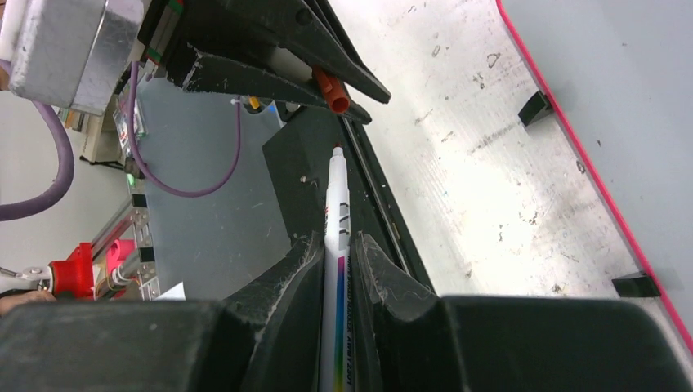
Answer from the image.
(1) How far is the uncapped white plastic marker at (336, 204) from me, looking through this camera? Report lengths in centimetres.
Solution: Estimated at 14.7 centimetres.
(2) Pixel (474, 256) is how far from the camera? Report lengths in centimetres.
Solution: Roughly 31.6 centimetres.
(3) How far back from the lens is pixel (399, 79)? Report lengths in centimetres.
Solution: 38.0 centimetres or so.
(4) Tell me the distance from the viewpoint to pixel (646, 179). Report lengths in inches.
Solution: I'd say 7.8 inches.
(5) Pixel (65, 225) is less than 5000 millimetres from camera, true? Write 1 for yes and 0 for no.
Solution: 1
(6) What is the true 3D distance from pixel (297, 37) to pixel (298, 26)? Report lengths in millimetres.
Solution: Close to 5 millimetres.
